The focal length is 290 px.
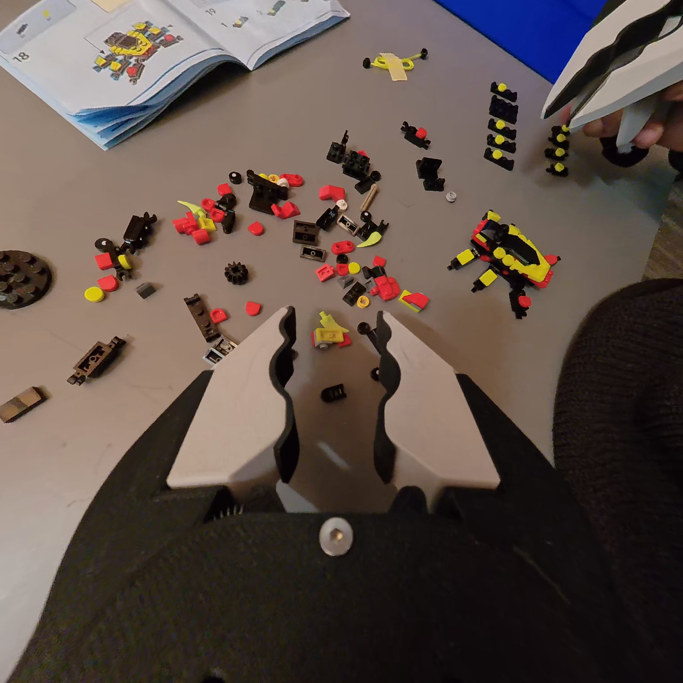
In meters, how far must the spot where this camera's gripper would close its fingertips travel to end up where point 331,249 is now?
0.065

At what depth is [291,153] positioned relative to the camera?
211 mm

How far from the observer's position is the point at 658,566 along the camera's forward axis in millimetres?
146

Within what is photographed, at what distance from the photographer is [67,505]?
0.415 feet

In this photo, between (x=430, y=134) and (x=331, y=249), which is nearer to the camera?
(x=331, y=249)

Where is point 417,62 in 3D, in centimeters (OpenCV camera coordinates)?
(7.3, -26.7, 27.5)

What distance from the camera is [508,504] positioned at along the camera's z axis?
59 millimetres

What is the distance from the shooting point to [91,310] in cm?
15.2

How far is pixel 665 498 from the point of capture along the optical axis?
0.153m

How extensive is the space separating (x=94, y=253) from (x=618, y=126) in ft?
1.289

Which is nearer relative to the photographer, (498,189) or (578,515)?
(578,515)

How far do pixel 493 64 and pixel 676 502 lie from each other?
40.7cm

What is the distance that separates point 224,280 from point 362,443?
0.126 meters

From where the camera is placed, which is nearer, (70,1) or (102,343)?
(102,343)

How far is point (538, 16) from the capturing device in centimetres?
28.2

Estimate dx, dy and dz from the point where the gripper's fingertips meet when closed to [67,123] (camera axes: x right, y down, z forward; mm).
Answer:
(-171, -121, 26)

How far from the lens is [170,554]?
48mm

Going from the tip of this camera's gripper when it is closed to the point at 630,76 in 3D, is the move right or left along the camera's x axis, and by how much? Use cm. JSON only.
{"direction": "right", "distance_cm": 16.4}

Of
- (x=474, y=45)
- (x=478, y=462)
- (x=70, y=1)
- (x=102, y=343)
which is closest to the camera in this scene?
(x=478, y=462)

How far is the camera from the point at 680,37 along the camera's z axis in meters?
0.156

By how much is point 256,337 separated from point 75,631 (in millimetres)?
81

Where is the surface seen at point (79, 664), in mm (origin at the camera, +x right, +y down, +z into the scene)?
(-35, 43, 38)

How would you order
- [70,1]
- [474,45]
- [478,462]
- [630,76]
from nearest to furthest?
[478,462] < [630,76] < [70,1] < [474,45]

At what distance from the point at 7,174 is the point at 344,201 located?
0.640ft

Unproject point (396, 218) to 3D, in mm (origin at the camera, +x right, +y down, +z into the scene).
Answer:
(41, -92, 215)

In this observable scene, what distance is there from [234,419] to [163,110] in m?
0.228

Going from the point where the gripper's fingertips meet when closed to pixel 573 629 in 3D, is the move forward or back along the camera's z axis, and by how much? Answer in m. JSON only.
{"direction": "back", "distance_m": 0.112}
